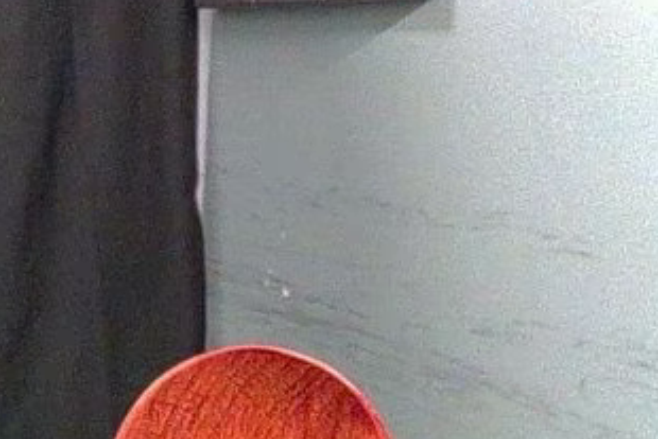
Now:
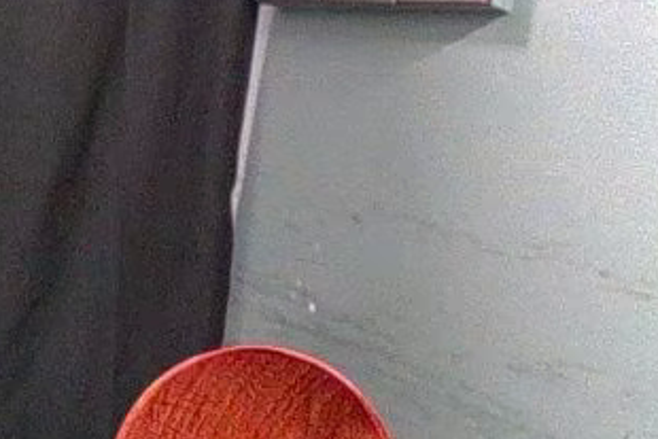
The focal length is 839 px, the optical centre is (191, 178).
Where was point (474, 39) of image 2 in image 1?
[403, 26]
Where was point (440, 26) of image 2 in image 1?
[370, 17]
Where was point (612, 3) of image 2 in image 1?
out of view
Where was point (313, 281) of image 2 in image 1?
[283, 267]
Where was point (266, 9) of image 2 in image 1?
[205, 13]
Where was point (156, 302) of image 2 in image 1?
[137, 303]
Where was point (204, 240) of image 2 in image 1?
[176, 239]
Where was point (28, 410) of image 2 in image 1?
[31, 421]
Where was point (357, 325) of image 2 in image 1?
[328, 304]
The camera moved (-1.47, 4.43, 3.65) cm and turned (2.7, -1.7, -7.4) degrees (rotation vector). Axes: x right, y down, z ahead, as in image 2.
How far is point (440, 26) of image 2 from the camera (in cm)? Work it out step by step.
In image 1: (370, 17)
Lens distortion: small
Corrected for the turn = (370, 17) rotated by (-2.7, 1.7, 7.4) degrees = (412, 82)
Disparity in y = 82 - 26 = 56 px
Pixels from centre = 82 - 178 = -96 px
Depth = (focal length × move down - pixels from centre × move ahead) / disparity = (839 × 4.43 - (-96) × 3.65) / 56 = (3716.77 - (-350.4)) / 56 = 4067.17 / 56 = 72.6 cm
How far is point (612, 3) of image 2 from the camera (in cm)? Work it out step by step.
In image 1: out of view, so can't triangulate
Estimated depth ≈ 62.1 cm
